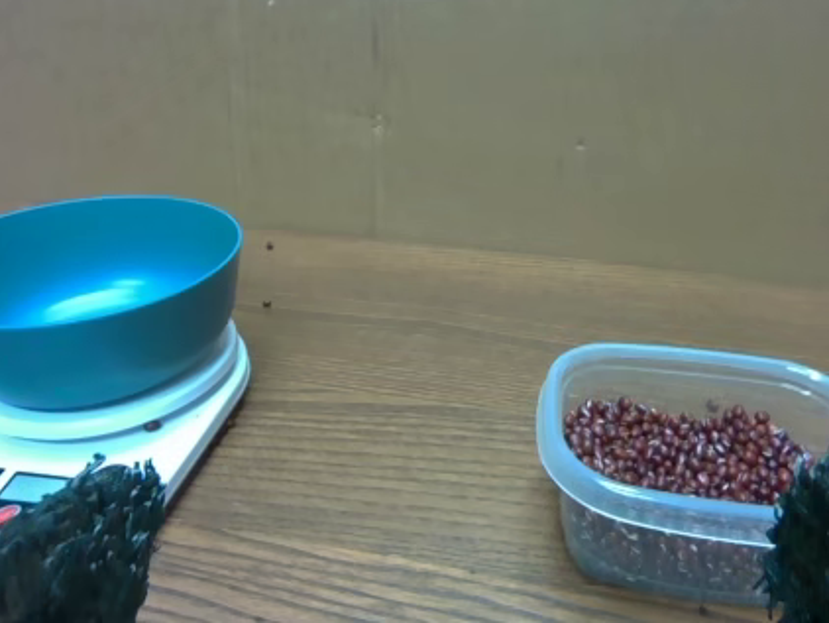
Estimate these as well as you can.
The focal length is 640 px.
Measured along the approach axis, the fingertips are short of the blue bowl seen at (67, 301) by 29 centimetres.
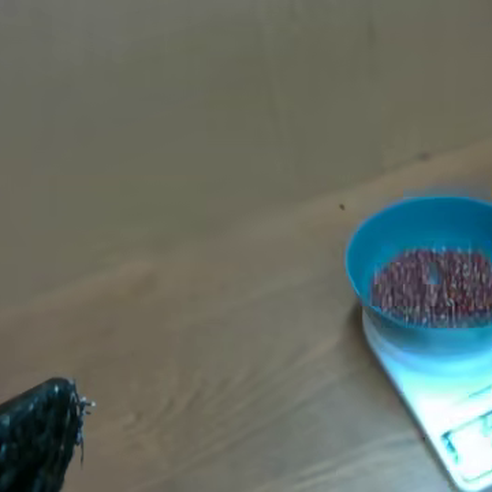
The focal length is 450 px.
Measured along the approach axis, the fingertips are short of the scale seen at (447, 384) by 22 centimetres.
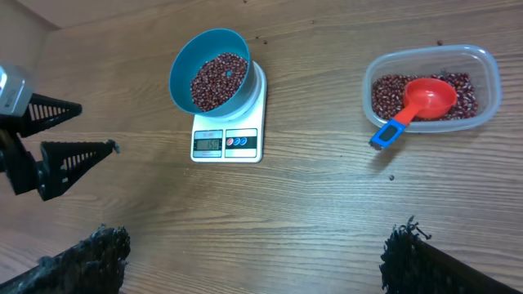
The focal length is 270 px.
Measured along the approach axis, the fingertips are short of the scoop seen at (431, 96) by 31 centimetres.
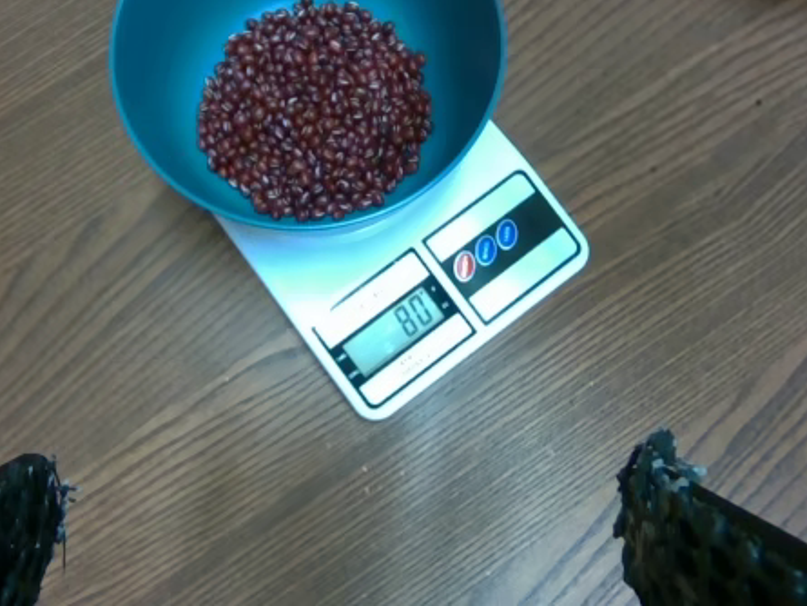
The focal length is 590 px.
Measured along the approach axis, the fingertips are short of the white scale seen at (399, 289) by 20 centimetres.
